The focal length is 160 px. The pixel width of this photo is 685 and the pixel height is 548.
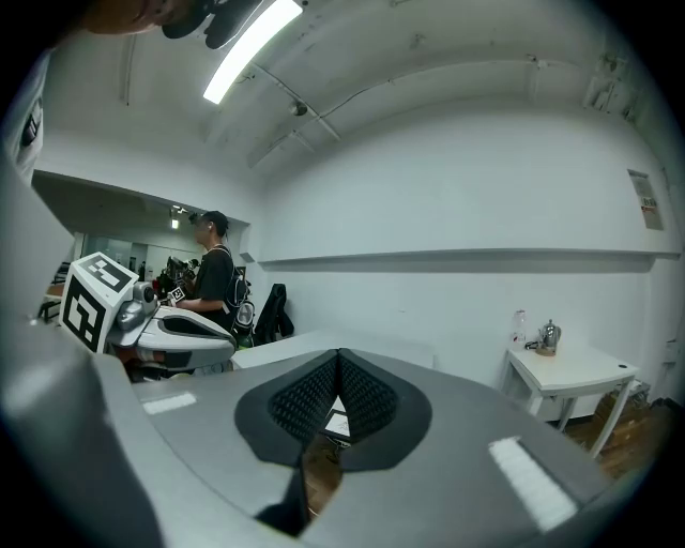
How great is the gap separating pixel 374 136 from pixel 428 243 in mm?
1260

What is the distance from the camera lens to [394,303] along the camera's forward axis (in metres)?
1.282

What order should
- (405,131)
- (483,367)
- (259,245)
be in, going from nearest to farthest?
(483,367) < (405,131) < (259,245)

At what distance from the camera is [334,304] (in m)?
1.619

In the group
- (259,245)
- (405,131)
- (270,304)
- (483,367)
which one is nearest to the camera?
(483,367)

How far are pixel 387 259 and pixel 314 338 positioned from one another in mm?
873

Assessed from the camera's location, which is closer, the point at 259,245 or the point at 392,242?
the point at 392,242

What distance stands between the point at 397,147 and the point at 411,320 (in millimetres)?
1507

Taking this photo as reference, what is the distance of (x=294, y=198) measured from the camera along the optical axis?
1.941 meters

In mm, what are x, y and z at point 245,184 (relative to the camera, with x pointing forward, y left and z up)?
(2134, 1560, 1396)

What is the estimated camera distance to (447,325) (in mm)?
1032

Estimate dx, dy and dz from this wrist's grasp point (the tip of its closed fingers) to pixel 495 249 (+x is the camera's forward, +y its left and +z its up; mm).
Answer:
(698, -965, 200)

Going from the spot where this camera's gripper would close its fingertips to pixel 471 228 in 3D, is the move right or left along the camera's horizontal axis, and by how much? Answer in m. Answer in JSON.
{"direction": "right", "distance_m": 0.836}

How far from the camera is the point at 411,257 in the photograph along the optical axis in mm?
1230

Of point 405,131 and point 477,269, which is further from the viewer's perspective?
point 405,131

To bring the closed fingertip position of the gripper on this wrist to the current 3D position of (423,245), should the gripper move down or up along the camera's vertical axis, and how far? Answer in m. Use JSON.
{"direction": "up", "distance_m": 0.245}

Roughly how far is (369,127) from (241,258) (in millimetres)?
3158

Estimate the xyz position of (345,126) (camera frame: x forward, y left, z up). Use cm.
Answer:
(147.0, -0.7, 166.5)

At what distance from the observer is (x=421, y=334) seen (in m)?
1.134

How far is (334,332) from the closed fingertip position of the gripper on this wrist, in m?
1.340

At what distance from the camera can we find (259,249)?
2357mm

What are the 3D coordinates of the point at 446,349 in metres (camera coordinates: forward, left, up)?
(1.013, -0.755, -0.565)

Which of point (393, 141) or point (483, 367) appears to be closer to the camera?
point (483, 367)

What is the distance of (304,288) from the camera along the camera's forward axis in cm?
189.1

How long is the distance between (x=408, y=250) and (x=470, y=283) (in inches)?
19.86

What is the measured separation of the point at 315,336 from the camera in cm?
120.2

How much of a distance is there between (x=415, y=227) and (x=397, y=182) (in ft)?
1.416
